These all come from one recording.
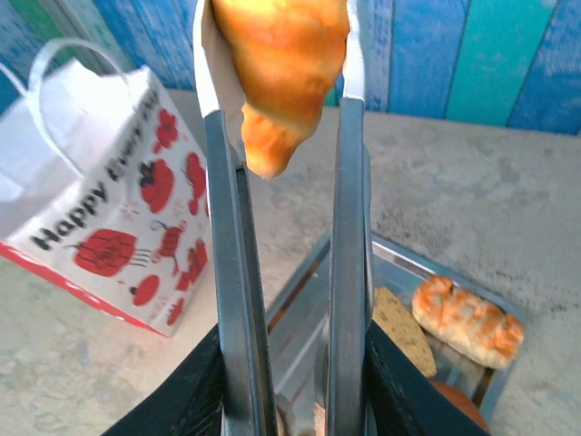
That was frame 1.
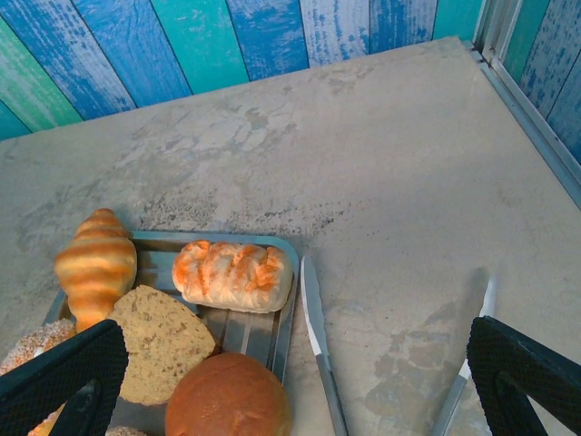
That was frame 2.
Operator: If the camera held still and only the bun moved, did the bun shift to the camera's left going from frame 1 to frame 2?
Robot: yes
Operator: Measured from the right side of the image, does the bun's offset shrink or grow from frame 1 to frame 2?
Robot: grow
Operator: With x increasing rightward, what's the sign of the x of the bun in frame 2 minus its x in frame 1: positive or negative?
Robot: negative
